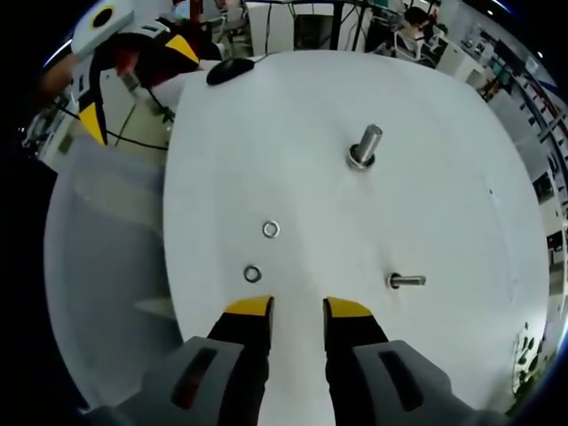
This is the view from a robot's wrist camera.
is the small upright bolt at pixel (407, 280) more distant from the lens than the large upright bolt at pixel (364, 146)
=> No.
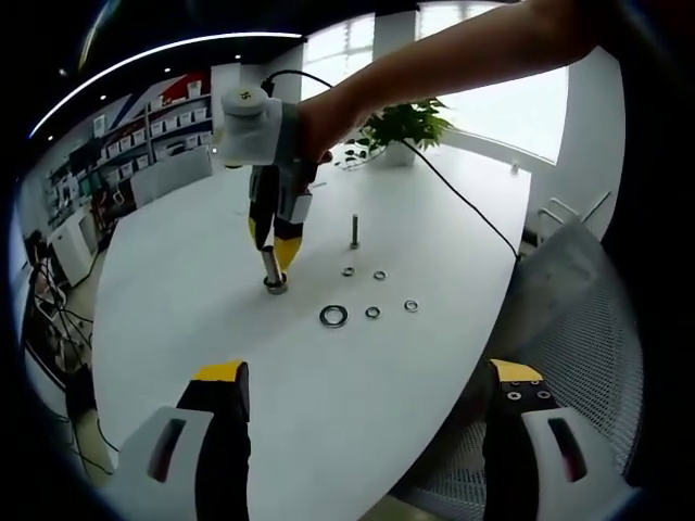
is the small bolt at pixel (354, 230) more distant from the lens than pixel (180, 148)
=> No.
